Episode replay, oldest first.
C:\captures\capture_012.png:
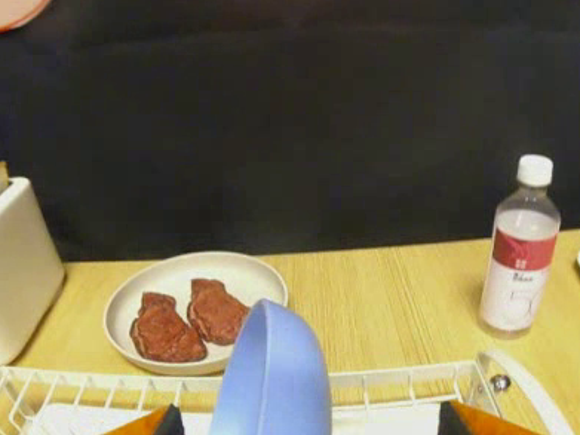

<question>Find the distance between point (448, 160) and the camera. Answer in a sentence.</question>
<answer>Its depth is about 639 mm.</answer>
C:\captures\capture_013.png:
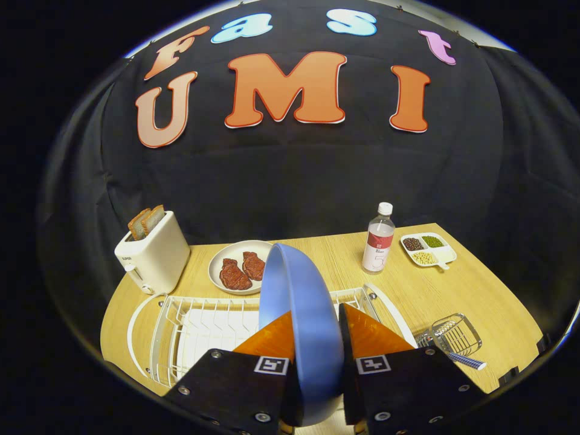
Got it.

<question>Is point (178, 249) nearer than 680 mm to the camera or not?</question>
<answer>Yes</answer>
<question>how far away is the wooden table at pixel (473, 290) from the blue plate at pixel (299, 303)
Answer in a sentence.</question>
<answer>That's roughly 509 mm.</answer>
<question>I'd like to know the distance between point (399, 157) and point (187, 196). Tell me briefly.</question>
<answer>Around 746 mm, point to point.</answer>
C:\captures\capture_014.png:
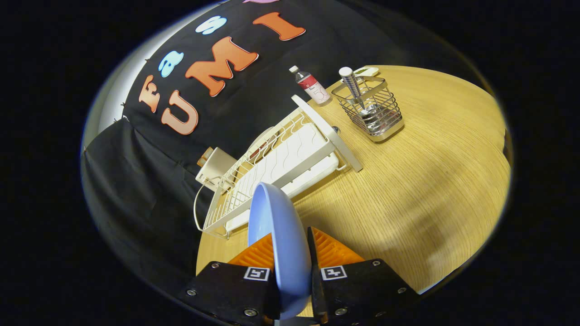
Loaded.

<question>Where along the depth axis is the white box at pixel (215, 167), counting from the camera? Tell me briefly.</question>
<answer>Roughly 562 mm.</answer>
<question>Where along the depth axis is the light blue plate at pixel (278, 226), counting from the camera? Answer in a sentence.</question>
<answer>The depth is 97 mm.</answer>
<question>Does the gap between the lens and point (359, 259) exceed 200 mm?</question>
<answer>No</answer>
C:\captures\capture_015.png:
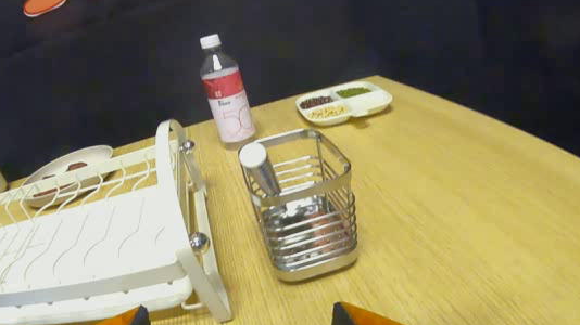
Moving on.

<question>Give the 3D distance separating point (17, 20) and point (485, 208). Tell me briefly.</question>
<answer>Roughly 956 mm in a straight line.</answer>
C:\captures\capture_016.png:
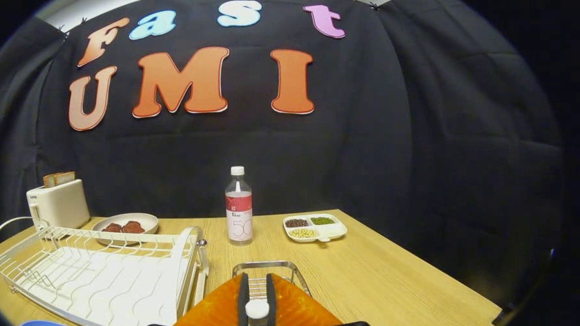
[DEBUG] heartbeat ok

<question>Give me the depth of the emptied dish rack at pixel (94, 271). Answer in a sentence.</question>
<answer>It's 208 mm away.</answer>
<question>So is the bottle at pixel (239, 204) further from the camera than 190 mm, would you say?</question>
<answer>Yes</answer>
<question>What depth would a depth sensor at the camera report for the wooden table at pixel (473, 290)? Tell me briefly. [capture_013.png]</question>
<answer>About 296 mm from the camera.</answer>
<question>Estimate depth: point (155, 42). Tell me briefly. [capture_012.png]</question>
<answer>About 591 mm from the camera.</answer>
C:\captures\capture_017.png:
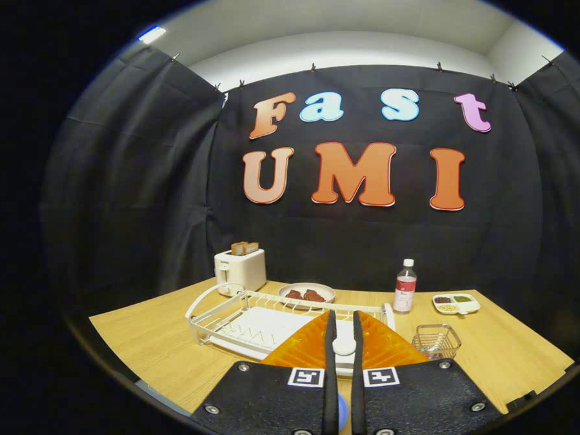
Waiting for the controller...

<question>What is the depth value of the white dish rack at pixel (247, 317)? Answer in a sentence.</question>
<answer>I'd estimate 525 mm.</answer>
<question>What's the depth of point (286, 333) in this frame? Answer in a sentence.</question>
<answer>Its depth is about 445 mm.</answer>
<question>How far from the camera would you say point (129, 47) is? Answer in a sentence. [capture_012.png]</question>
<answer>I'd say 595 mm.</answer>
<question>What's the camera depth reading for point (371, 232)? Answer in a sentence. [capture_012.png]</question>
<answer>Its depth is about 704 mm.</answer>
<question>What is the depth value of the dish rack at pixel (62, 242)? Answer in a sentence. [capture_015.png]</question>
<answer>The dish rack at pixel (62, 242) sits about 370 mm away.</answer>
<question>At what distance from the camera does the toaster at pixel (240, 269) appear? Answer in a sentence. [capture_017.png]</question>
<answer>It's roughly 664 mm from the lens.</answer>
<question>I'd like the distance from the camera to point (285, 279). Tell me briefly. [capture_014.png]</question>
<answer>Estimated at 65 mm.</answer>
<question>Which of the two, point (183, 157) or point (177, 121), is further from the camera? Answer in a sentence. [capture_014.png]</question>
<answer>My answer is point (183, 157).</answer>
